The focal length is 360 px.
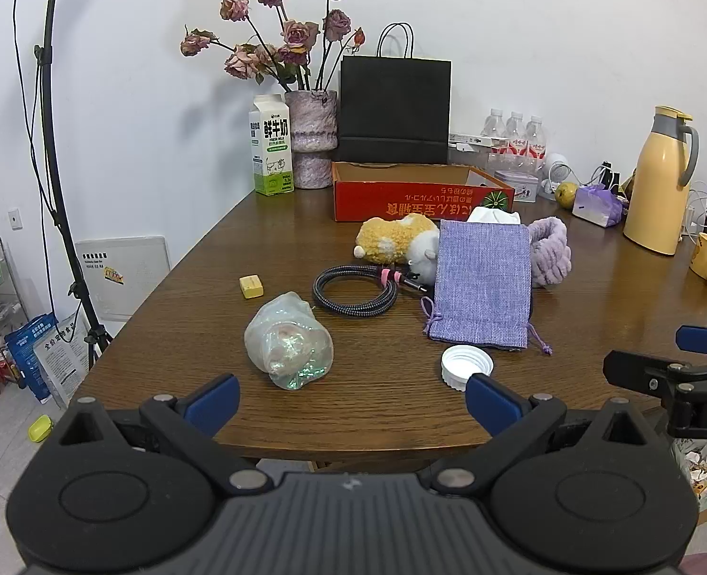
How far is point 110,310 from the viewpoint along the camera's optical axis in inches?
44.73

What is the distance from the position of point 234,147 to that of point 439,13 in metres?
0.67

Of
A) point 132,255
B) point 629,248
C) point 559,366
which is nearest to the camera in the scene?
point 559,366

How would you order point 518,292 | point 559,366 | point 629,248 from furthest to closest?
point 629,248, point 518,292, point 559,366

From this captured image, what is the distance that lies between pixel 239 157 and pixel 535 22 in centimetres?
93.1

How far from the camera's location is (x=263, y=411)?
0.786 feet

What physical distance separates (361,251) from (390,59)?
0.55m

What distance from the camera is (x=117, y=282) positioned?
1078 millimetres

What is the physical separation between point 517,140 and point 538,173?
0.12 metres

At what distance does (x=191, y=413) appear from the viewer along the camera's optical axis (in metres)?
0.10

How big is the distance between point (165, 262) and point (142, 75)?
60.8cm

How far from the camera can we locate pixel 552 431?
76mm

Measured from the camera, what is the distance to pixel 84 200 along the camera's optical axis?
940mm

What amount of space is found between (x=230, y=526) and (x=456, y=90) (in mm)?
987

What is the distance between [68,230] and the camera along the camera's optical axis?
61.5cm

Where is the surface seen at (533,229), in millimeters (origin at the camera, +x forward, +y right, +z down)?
(411, 232, -75)

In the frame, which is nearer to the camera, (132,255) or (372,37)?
(372,37)

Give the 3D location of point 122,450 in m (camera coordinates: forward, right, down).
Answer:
(0.058, -0.049, 0.035)

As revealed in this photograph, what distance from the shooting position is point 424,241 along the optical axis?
39.9 centimetres

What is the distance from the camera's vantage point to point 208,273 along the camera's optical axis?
432 mm

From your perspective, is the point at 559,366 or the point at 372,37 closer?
the point at 559,366

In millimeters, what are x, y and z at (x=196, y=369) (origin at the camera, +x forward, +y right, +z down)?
(275, -133, 69)
